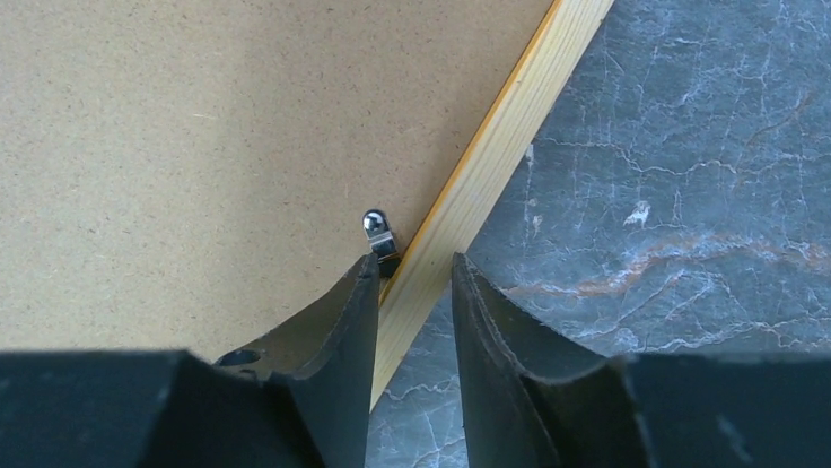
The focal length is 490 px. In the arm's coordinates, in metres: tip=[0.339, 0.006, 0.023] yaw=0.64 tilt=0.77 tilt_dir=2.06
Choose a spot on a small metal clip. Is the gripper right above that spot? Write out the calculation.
Small metal clip: at (377, 231)
Spot straight below the gripper: (412, 259)
Offset right in the image ≈ -0.010 m
Offset up in the image ≈ 0.008 m
Image right, in the arm's axes = (cos(yaw), sin(yaw)) = (cos(0.64), sin(0.64)) = (0.802, 0.597)
Image up, in the arm's axes = (-sin(yaw), cos(yaw)) = (-0.597, 0.802)
Move = offset right · image right + offset up · image up = -0.010 · (0.802, 0.597) + 0.008 · (-0.597, 0.802) = (-0.013, 0.000) m
Goal = tip + move = (0.339, 0.006) + (-0.013, 0.000) = (0.326, 0.006) m
Length of the move = √((-0.013)² + 0.000²) = 0.013 m
Lined up (within 0.02 m)? 0.013 < 0.02, so yes
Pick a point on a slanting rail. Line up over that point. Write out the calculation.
Slanting rail: at (508, 127)
Spot straight below the gripper: (412, 259)
Offset right in the image ≈ 0.030 m
Offset up in the image ≈ 0.041 m
Image right, in the arm's axes = (cos(yaw), sin(yaw)) = (cos(0.64), sin(0.64)) = (0.802, 0.597)
Image up, in the arm's axes = (-sin(yaw), cos(yaw)) = (-0.597, 0.802)
Move = offset right · image right + offset up · image up = 0.030 · (0.802, 0.597) + 0.041 · (-0.597, 0.802) = (0.000, 0.051) m
Goal = tip + move = (0.339, 0.006) + (0.000, 0.051) = (0.339, 0.057) m
Length of the move = √(0.000² + 0.051²) = 0.051 m
Lined up already (within 0.02 m)? 0.051 ≥ 0.02, so no
